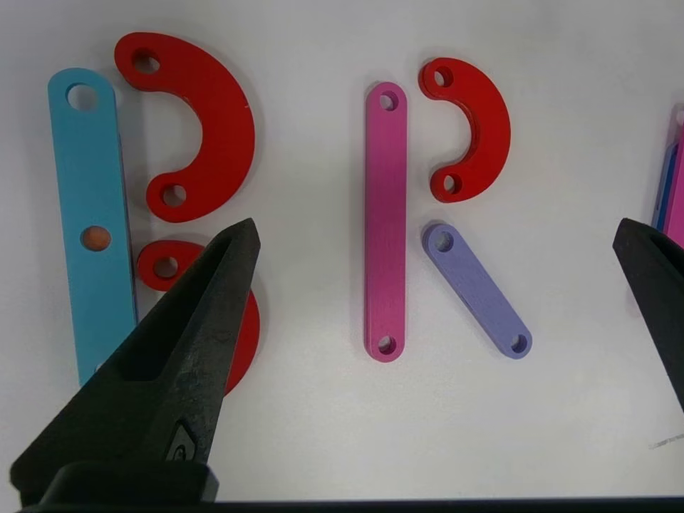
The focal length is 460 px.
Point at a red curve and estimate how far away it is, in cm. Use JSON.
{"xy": [493, 131], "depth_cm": 23.0}
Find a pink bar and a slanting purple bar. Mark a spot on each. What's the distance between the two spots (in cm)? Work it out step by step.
Pink bar: at (385, 220), depth ≈ 21.3 cm
Slanting purple bar: at (478, 291), depth ≈ 23.4 cm
Difference in the image plane ≈ 5.8 cm
Depth difference = 23.4 − 21.3 = 2.1 cm
Straight-line distance = √(difference in the image plane² + depth difference²) = √(5.8² + 2.1²) = 6.2 cm
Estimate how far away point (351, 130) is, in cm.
21.2
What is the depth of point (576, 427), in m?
0.272
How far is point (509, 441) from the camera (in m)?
0.255
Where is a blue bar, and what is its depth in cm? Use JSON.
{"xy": [92, 220], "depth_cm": 16.8}
